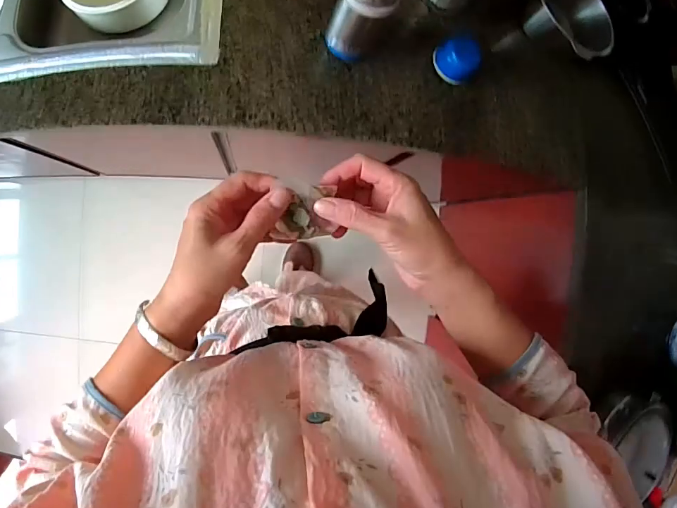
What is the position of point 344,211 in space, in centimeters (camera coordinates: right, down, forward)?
(0.5, -3.3, 33.6)

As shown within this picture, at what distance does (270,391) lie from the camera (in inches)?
11.66

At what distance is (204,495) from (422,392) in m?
0.152

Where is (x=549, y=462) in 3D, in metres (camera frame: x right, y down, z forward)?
(0.138, 0.117, 0.220)

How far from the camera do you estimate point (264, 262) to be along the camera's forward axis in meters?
1.355

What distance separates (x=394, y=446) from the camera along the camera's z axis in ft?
0.741

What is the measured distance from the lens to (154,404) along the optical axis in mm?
257

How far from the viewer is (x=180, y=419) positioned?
9.27 inches

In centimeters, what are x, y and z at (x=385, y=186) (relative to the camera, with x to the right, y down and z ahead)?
(4.0, -5.5, 35.1)

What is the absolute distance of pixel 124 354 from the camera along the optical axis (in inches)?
11.92

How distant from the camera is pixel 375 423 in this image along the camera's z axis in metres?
0.243

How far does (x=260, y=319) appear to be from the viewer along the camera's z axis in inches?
17.78

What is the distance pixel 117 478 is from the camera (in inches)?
7.64
